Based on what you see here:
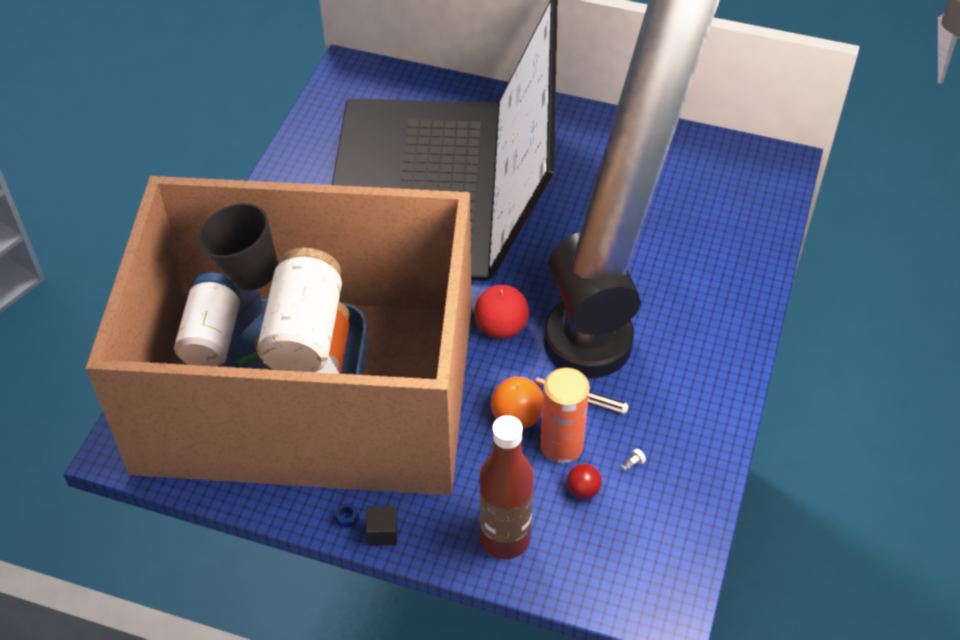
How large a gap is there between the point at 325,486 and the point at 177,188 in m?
0.41

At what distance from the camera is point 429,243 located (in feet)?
5.40

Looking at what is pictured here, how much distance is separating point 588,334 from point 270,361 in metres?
0.40

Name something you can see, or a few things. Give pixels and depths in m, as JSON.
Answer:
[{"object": "jar", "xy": [208, 321], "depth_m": 1.552}, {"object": "can", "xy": [564, 415], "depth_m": 1.512}]

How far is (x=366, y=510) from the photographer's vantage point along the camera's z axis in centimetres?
151.7

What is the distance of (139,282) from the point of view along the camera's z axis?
1548mm

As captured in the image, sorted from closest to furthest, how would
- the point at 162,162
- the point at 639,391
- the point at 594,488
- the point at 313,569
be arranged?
the point at 594,488 → the point at 639,391 → the point at 313,569 → the point at 162,162

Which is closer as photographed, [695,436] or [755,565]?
[695,436]

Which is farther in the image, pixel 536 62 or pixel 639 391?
pixel 536 62

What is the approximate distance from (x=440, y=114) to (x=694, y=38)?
2.417 feet

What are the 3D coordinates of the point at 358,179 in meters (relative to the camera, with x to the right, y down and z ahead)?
(-0.179, -0.207, 1.893)

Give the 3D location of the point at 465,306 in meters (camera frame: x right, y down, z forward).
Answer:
(-0.018, -0.017, 1.627)

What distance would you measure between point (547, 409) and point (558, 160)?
0.54 metres

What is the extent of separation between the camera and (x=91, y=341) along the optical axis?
2.87 m

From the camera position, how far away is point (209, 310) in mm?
1561

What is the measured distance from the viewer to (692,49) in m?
1.31

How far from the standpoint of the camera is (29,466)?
266.8cm

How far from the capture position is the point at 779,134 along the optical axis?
1.95m
